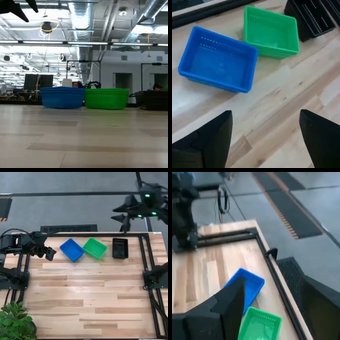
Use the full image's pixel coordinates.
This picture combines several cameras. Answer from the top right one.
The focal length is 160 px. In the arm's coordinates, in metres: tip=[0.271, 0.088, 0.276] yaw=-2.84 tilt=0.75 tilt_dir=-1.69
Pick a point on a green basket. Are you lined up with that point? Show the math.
Green basket: at (270, 30)
Going straight down, the gripper lands at: (211, 134)
Gap right in the image ≈ 0.150 m
Gap up in the image ≈ 0.313 m
Image right, in the arm's axes = (cos(yaw), sin(yaw)) = (cos(-2.84), sin(-2.84)) = (-0.955, -0.297)
Image up, in the arm's axes = (-sin(yaw), cos(yaw)) = (0.297, -0.955)
Move = gap right × image right + gap up × image up = 0.150 × (-0.955, -0.297) + 0.313 × (0.297, -0.955) = (-0.050, -0.343) m
Goal = tip + move = (0.271, 0.088) + (-0.050, -0.343) = (0.221, -0.255) m
Length of the move = √((-0.050)² + (-0.343)²) = 0.347 m
Lined up (within 0.02 m)? 0.347 ≥ 0.02, so no
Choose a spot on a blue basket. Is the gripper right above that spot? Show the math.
Blue basket: at (217, 66)
Going straight down, the gripper lands at: (211, 134)
Gap right in the image ≈ 0.001 m
Gap up in the image ≈ 0.167 m
Image right, in the arm's axes = (cos(yaw), sin(yaw)) = (cos(-2.84), sin(-2.84)) = (-0.955, -0.297)
Image up, in the arm's axes = (-sin(yaw), cos(yaw)) = (0.297, -0.955)
Move = gap right × image right + gap up × image up = 0.001 × (-0.955, -0.297) + 0.167 × (0.297, -0.955) = (0.049, -0.160) m
Goal = tip + move = (0.271, 0.088) + (0.049, -0.160) = (0.320, -0.072) m
Length of the move = √(0.049² + (-0.160)²) = 0.167 m
Lined up (within 0.02 m)? 0.167 ≥ 0.02, so no
